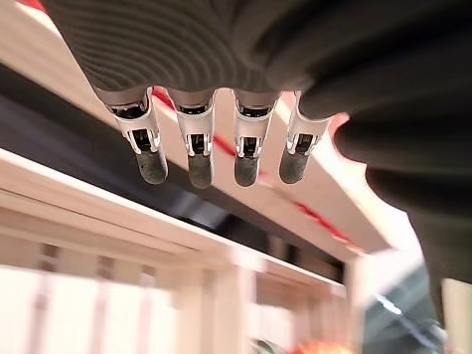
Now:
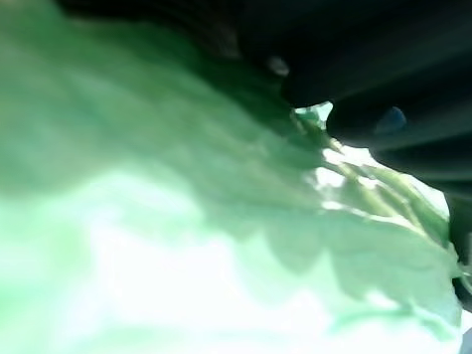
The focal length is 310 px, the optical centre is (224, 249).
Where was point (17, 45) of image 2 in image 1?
out of view
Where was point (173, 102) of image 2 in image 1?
out of view
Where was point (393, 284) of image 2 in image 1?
out of view
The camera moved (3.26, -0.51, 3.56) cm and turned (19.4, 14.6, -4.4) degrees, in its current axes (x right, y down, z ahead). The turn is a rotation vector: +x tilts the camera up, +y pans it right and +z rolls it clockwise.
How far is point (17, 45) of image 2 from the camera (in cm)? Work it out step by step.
Same point in image 1: out of view, so can't triangulate
Depth by eye: about 6.2 cm
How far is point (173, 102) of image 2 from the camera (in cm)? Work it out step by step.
Same point in image 1: out of view, so can't triangulate
Depth by eye: about 7.3 cm
